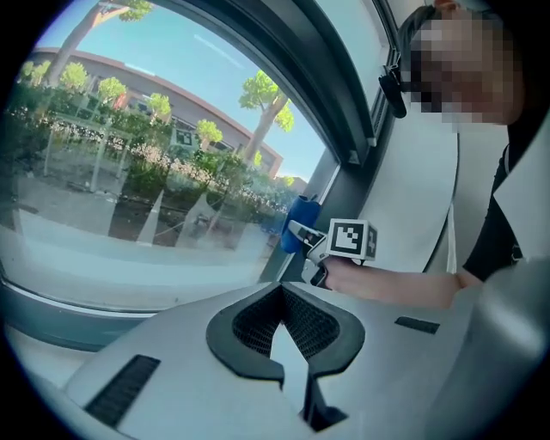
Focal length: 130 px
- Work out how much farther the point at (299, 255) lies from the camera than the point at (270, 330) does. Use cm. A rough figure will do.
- Roughly 35 cm farther from the camera.
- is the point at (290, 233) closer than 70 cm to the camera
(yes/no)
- yes
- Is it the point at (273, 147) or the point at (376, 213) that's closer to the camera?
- The point at (273, 147) sits closer.
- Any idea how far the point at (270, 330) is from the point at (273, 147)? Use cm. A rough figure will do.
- Somewhere around 31 cm.
